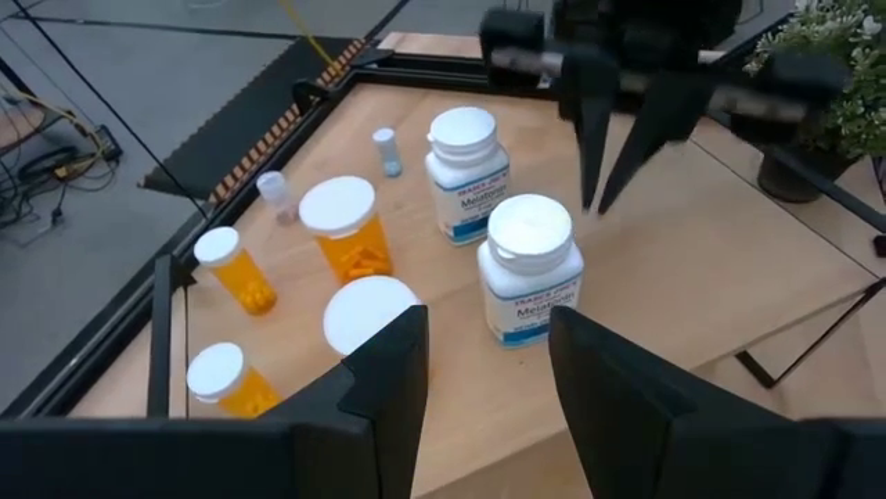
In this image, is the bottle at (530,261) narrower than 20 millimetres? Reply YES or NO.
NO
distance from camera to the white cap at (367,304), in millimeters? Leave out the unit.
211
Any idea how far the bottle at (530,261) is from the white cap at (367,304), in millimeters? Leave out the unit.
78
